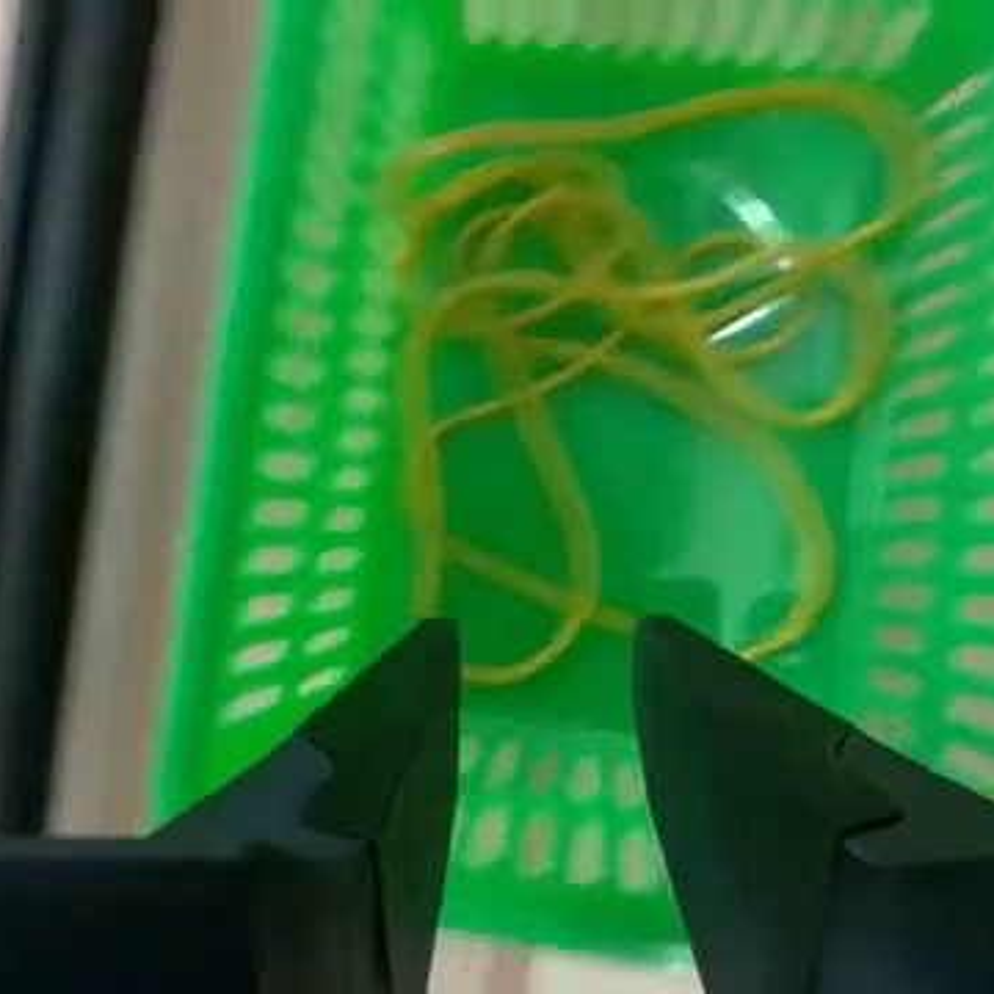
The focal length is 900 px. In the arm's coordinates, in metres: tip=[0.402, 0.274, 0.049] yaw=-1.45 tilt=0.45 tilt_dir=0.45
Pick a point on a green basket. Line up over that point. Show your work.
Green basket: at (976, 479)
Going straight down, the gripper lands at: (577, 632)
Offset right in the image ≈ 0.059 m
Offset up in the image ≈ 0.024 m
Image right, in the arm's axes = (cos(yaw), sin(yaw)) = (cos(-1.45), sin(-1.45)) = (0.121, -0.993)
Image up, in the arm's axes = (-sin(yaw), cos(yaw)) = (0.993, 0.121)
Move = offset right × image right + offset up × image up = 0.059 × (0.121, -0.993) + 0.024 × (0.993, 0.121) = (0.031, -0.056) m
Target = tip + move = (0.402, 0.274) + (0.031, -0.056) = (0.433, 0.218) m
Distance to move = √(0.031² + (-0.056)²) = 0.064 m
Lined up before moving (within 0.02 m)? 0.064 ≥ 0.02, so no
